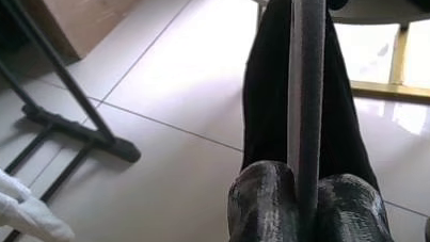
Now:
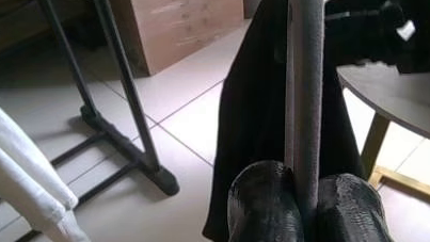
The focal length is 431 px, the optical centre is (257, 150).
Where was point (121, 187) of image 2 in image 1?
[84, 168]
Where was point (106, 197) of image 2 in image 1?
[73, 182]
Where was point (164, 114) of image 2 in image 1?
[106, 91]
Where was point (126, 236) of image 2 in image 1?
[103, 209]
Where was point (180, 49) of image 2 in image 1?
[102, 24]
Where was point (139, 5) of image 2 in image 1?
out of view
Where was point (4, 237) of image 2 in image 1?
out of view
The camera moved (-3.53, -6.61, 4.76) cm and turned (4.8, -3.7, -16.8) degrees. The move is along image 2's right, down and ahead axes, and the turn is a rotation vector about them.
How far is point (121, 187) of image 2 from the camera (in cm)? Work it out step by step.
Match in image 1: (84, 168)
Lens distortion: small
With the camera's turn undone = (84, 168) rotated by (-4.8, 3.7, 16.8) degrees = (112, 157)
Disparity in y = 157 - 187 = -30 px
Pixels from centre = 157 - 150 = 7 px
Depth = (focal length × move down - pixels from centre × move ahead) / disparity = (431 × (-6.61) - 7 × 4.76) / (-30) = (-2848.91 - 33.32) / (-30) = -2882.23 / (-30) = 96.1 cm
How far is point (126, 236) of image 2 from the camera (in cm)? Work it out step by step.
Match in image 1: (103, 209)
Lens distortion: small
With the camera's turn undone = (103, 209) rotated by (-4.8, 3.7, 16.8) degrees = (116, 201)
Disparity in y = 201 - 236 = -35 px
Pixels from centre = 201 - 150 = 51 px
Depth = (focal length × move down - pixels from centre × move ahead) / disparity = (431 × (-6.61) - 51 × 4.76) / (-35) = (-2848.91 - 242.76) / (-35) = -3091.67 / (-35) = 88.3 cm
